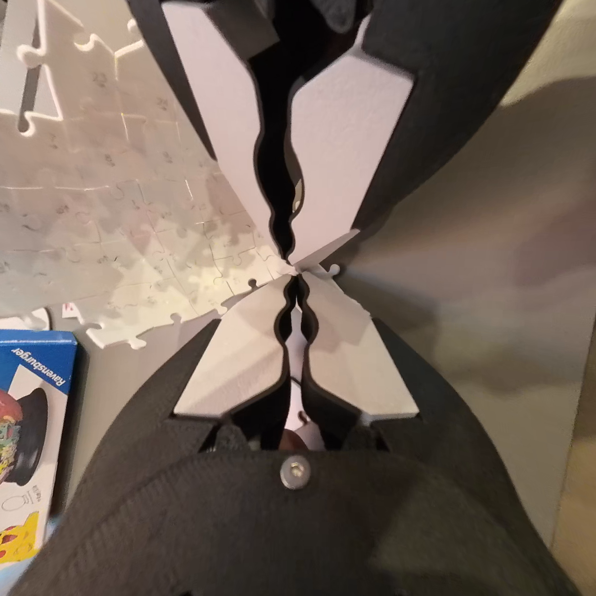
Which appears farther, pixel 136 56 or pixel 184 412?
pixel 136 56

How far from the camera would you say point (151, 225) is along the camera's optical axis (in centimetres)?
12.3

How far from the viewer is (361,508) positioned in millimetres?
44

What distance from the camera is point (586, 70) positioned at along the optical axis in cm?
9.8

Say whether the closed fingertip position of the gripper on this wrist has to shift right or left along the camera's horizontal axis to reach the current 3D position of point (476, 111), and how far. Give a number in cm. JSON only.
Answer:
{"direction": "right", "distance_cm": 3.0}

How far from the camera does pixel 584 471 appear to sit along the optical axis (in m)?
0.092

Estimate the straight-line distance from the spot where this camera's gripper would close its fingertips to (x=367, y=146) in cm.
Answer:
9.1

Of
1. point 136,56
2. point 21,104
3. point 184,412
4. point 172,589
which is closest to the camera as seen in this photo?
point 172,589

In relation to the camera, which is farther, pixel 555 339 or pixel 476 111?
pixel 555 339

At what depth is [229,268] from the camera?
0.149 metres

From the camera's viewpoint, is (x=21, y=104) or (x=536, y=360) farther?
(x=21, y=104)

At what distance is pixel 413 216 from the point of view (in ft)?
0.403

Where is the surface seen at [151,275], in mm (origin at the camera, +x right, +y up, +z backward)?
(-74, 11, -127)

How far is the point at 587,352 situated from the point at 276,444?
144mm

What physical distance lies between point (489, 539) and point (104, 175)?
0.158m

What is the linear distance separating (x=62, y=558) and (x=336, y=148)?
0.096m

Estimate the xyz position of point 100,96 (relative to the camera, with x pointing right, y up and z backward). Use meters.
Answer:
(-0.072, 0.074, -0.091)

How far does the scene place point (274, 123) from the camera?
2.81 inches

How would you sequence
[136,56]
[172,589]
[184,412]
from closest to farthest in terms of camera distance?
1. [172,589]
2. [184,412]
3. [136,56]

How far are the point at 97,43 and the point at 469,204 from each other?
0.156 m

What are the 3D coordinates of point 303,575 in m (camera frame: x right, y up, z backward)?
(0.001, -0.042, -0.037)

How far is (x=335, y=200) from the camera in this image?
0.074 m

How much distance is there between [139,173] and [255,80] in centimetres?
8.0

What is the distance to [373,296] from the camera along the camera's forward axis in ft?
0.421

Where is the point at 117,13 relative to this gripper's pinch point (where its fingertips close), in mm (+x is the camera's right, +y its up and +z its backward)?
(-187, 284, -116)

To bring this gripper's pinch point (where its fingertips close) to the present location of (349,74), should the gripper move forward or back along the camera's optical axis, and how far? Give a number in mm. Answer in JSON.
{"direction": "back", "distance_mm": 95}

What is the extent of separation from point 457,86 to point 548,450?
0.129 metres
